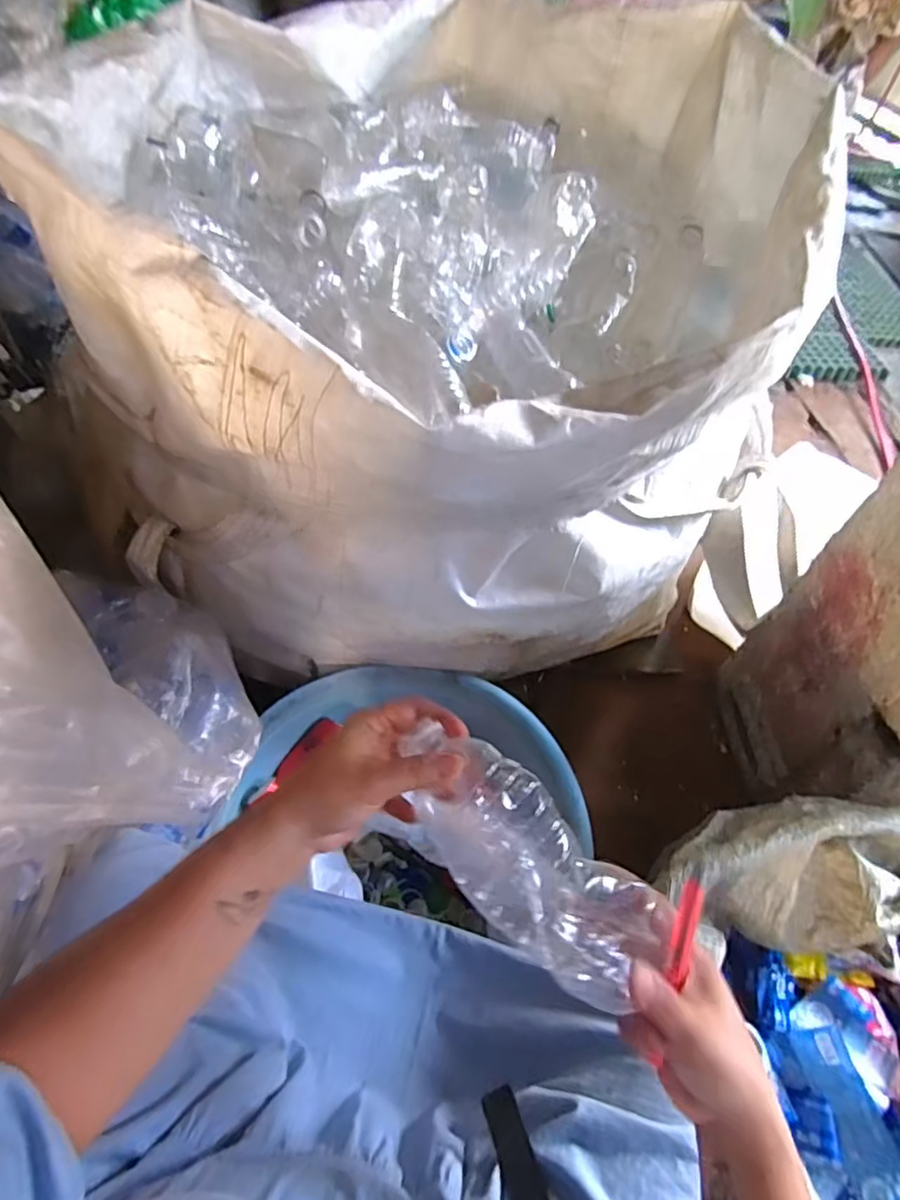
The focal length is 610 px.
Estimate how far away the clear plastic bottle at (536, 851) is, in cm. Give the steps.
Edge pixels: (416, 729), (664, 964)
Actual size ≈ 20.5 cm
Apparent size = sqrt((664 - 416)^2 + (964 - 729)^2) = 342 px
Depth = focal length * actual size / apparent size = 610 * 20.5 / 342 = 36.6 cm
